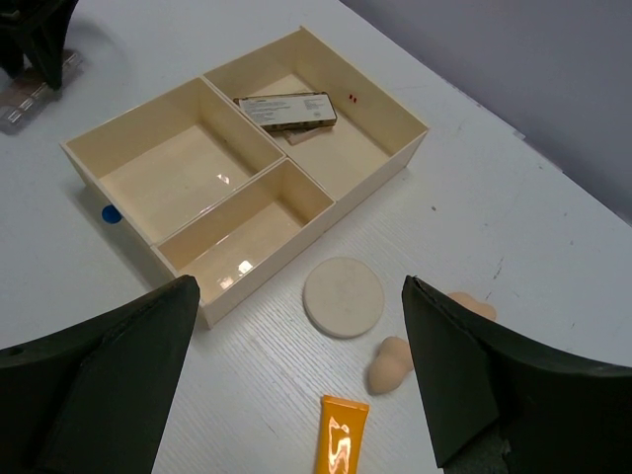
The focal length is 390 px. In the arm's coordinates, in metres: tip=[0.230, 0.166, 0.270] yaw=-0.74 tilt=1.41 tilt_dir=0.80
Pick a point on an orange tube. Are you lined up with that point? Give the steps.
Orange tube: pixel (343, 419)
Spot straight below the gripper: (264, 390)
Error right in the image ~ 0.074 m
Error up in the image ~ -0.025 m
Image right, in the arm's axes = (cos(yaw), sin(yaw)) = (cos(-0.74), sin(-0.74)) = (0.738, -0.674)
Image up, in the arm's axes = (-sin(yaw), cos(yaw)) = (0.674, 0.738)
Move = error right * image right + error up * image up = 0.074 * (0.738, -0.674) + (-0.025) * (0.674, 0.738) = (0.038, -0.068) m
New position = tip + move = (0.230, 0.166) + (0.038, -0.068) = (0.268, 0.098) m
Distance to move = sqrt(0.038**2 + (-0.068)**2) = 0.078 m
Lined up (within 0.02 m)? 0.078 >= 0.02, so no
